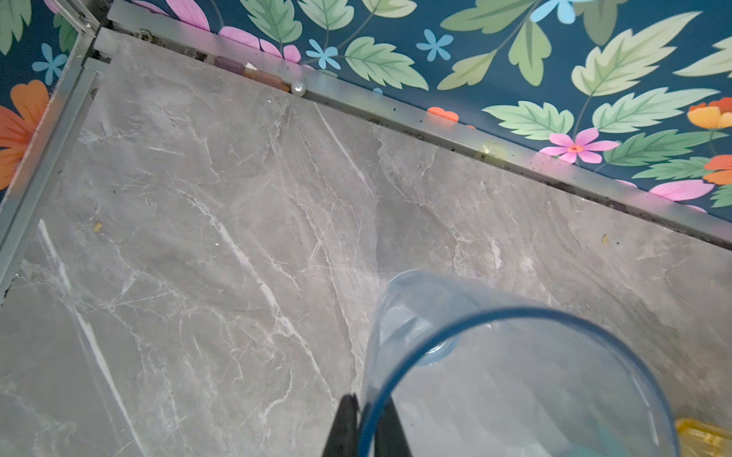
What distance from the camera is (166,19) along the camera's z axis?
29.6 centimetres

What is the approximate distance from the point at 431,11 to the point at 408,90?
81mm

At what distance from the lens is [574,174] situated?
316 mm

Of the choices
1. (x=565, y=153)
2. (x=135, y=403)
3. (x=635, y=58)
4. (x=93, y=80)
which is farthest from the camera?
(x=565, y=153)

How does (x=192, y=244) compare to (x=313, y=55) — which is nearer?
(x=192, y=244)

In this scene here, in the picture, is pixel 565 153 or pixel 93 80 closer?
pixel 93 80

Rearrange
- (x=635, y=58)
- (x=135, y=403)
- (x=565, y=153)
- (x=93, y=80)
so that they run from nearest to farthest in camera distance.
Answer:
1. (x=635, y=58)
2. (x=135, y=403)
3. (x=93, y=80)
4. (x=565, y=153)

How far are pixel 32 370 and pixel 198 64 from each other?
0.838ft

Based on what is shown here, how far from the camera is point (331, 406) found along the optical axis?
25.1 centimetres

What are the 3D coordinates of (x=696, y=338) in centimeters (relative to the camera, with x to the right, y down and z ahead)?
(32.0, 9.9, 29.6)

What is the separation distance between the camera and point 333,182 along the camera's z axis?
0.911 ft

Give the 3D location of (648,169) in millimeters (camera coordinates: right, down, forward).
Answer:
(274, -53, 299)

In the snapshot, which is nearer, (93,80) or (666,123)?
(666,123)

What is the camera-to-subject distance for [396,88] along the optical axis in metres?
0.296

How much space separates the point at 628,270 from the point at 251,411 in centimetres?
36.0

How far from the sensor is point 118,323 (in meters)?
0.244

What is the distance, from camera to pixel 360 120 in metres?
0.288

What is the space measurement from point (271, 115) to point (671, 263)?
0.406 m

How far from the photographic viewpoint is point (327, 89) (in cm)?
30.4

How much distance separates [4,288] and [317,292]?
0.230 meters

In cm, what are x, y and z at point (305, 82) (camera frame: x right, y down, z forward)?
(-5.7, -13.0, 30.2)

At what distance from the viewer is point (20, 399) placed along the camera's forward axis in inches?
9.03

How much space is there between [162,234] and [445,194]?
0.788 ft
